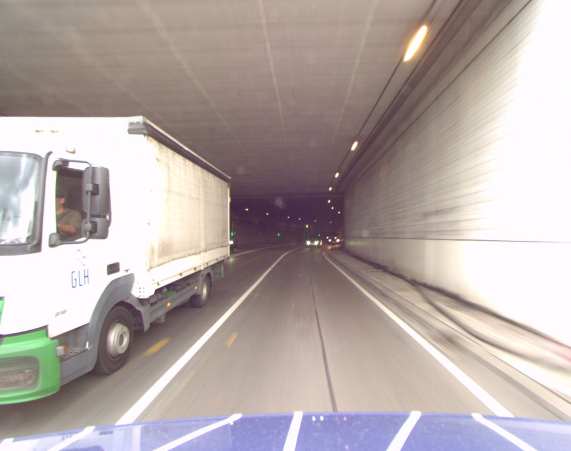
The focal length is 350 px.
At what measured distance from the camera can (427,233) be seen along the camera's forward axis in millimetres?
8984

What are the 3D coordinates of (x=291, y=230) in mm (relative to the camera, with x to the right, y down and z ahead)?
(1569, 1042, 67036)

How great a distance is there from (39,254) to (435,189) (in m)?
8.06

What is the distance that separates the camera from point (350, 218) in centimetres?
2578

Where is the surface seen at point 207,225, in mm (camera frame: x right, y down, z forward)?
(-1619, 11, 7441)

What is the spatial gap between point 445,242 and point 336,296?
2956 mm

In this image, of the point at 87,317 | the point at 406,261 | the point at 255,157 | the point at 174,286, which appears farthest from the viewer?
the point at 255,157

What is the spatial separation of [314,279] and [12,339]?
10.1 metres

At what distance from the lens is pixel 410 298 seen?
27.1ft

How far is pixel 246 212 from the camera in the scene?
4795cm

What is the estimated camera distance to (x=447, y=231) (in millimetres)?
7665

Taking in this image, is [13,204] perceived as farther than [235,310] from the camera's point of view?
No

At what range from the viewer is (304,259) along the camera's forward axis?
840 inches

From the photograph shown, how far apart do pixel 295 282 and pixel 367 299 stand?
3.65m

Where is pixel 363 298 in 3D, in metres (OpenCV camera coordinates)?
(2.01, 1.84, 8.64)

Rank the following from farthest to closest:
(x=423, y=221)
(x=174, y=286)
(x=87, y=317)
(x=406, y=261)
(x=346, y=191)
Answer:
(x=346, y=191), (x=406, y=261), (x=423, y=221), (x=174, y=286), (x=87, y=317)

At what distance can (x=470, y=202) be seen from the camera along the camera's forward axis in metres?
6.65

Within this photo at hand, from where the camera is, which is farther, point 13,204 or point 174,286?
point 174,286

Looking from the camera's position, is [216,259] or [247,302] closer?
[216,259]

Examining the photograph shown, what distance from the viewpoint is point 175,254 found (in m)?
5.48

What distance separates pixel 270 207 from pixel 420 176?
1478 inches

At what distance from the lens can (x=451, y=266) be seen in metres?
7.49

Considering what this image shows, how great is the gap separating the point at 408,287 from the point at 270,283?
4.61 m
